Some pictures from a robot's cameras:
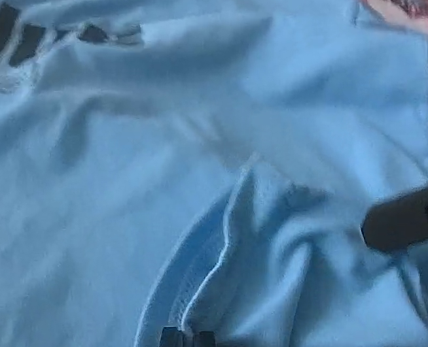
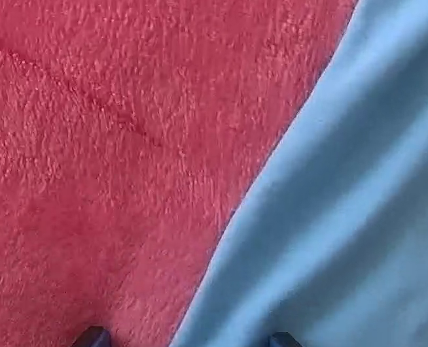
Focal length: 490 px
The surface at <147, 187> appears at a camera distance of 14.5 centimeters.
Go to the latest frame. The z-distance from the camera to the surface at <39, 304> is 13.3 centimeters.
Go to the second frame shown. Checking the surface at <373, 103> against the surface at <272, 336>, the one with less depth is the surface at <272, 336>.
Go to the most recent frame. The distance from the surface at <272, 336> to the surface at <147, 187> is 5.8 centimeters.
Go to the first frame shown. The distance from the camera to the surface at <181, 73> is 25.5 centimeters.
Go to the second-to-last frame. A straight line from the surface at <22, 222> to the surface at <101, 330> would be 5.4 centimeters long.
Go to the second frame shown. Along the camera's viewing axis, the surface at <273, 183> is 14.9 centimeters out.
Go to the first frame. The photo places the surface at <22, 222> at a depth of 18.1 centimeters.
